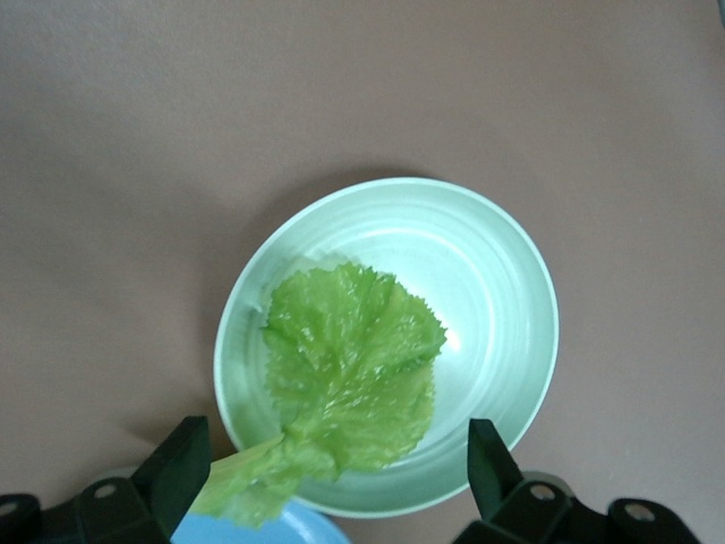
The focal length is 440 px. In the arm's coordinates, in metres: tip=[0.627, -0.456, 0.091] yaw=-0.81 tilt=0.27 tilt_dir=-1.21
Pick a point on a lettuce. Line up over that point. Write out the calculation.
Lettuce: pixel (346, 363)
Going straight down, the gripper lands at: (311, 367)
Error right in the image ≈ 0.018 m
Error up in the image ≈ -0.001 m
Image right, in the arm's axes = (cos(yaw), sin(yaw)) = (cos(-0.81), sin(-0.81)) = (0.689, -0.724)
Image up, in the arm's axes = (-sin(yaw), cos(yaw)) = (0.724, 0.689)
Move = error right × image right + error up × image up = 0.018 × (0.689, -0.724) + (-0.001) × (0.724, 0.689) = (0.012, -0.014) m
New position = tip + move = (0.627, -0.456) + (0.012, -0.014) = (0.639, -0.470) m
Distance to move = √(0.012² + (-0.014)²) = 0.018 m
Already lined up (within 0.02 m)? 0.018 < 0.02, so yes
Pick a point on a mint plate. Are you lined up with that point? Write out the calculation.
Mint plate: pixel (499, 307)
Going straight down, the gripper lands at: (311, 367)
Error right in the image ≈ 0.117 m
Error up in the image ≈ 0.020 m
Image right, in the arm's axes = (cos(yaw), sin(yaw)) = (cos(-0.81), sin(-0.81)) = (0.689, -0.724)
Image up, in the arm's axes = (-sin(yaw), cos(yaw)) = (0.724, 0.689)
Move = error right × image right + error up × image up = 0.117 × (0.689, -0.724) + 0.020 × (0.724, 0.689) = (0.095, -0.071) m
New position = tip + move = (0.627, -0.456) + (0.095, -0.071) = (0.722, -0.527) m
Distance to move = √(0.095² + (-0.071)²) = 0.119 m
Lined up (within 0.02 m)? 0.119 ≥ 0.02, so no
